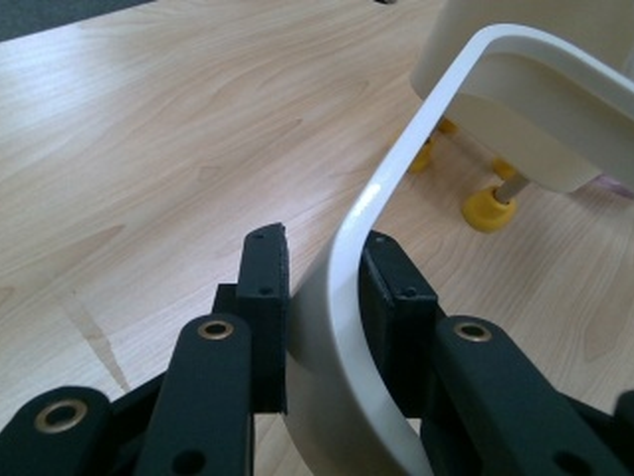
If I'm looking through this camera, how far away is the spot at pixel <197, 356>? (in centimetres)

The camera is 6.4 cm from the spot at pixel <197, 356>.

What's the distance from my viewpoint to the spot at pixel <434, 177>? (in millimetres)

About 381 mm.

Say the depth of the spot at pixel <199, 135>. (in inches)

It's roughly 12.8 in from the lens.

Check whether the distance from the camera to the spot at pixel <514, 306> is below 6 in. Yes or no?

no

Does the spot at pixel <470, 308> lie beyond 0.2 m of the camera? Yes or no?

yes

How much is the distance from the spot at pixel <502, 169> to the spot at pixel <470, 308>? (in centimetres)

Just about 15.1 cm.

